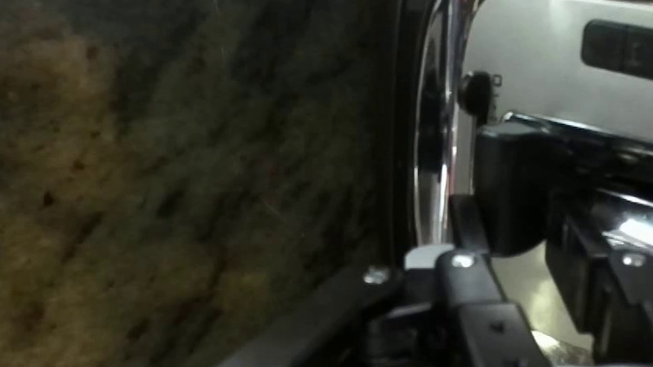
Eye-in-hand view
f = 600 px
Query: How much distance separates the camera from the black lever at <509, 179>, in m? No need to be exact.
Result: 0.15 meters
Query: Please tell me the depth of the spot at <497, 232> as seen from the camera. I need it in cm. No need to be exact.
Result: 16 centimeters
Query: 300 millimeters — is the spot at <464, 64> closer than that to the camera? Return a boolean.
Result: True
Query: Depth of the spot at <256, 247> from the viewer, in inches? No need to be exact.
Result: 9 inches
